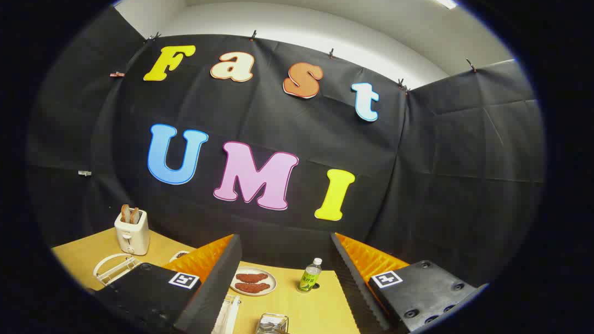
- Work out how far the bottle seen at (310,275) is from the camera's viewpoint.
A. 64.2 in B. 21.0 in C. 112.3 in D. 36.7 in
- B.
- Has the surface at (341,107) got more than 60 in of space between it and the camera?
A. No B. Yes
- A.
- Let me know the depth of the surface at (420,152).
A. 17.2 in B. 24.1 in C. 33.8 in D. 47.5 in
- C.
- How far from the camera would you say the surface at (164,109) is?
A. 28.4 in B. 59.8 in
- A.
- How far away from the viewer does the surface at (183,45) sit?
A. 14.0 in B. 6.8 in C. 28.7 in D. 3.3 in
- C.
